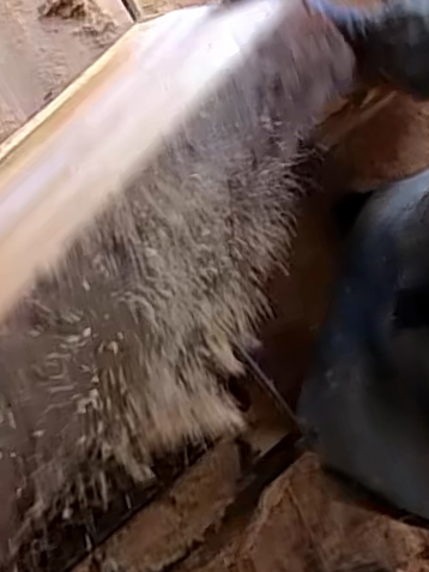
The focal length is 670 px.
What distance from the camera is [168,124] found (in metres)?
0.449

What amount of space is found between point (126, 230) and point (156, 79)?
0.161 m

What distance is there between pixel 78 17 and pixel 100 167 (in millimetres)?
473

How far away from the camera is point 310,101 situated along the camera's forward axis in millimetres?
480

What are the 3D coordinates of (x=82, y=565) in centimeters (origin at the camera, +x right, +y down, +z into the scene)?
(-10.3, 21.3, 59.6)

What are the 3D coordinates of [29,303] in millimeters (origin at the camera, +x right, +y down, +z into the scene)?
(-105, 7, 399)

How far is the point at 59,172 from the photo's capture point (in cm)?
47.1

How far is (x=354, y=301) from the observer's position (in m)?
0.838

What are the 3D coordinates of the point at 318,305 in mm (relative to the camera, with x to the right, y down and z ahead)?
(142, 20, 926)

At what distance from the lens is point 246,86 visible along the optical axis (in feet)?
1.516

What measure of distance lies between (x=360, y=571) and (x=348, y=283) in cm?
69.9

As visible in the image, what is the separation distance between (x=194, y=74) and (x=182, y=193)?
0.117 metres

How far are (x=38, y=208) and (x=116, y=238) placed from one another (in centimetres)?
7.4

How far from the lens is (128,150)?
450 millimetres

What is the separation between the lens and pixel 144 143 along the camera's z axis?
447mm

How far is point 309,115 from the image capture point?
1.571ft

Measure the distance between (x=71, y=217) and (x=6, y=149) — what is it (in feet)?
0.578

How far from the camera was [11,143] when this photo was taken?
22.16 inches
